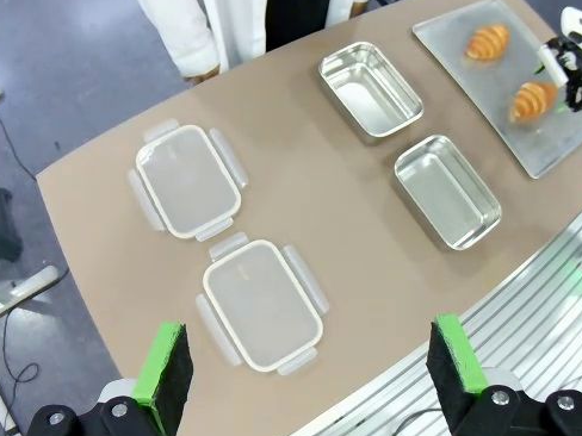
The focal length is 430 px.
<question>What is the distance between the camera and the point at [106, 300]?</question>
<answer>64.5cm.</answer>
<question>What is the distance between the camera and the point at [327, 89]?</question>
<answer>77.3cm.</answer>
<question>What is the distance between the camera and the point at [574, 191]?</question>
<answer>75.3cm.</answer>
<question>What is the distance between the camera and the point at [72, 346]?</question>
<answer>140.0cm.</answer>
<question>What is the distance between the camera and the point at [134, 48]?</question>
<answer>180.3cm.</answer>
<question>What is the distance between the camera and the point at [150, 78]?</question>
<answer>175.6cm.</answer>
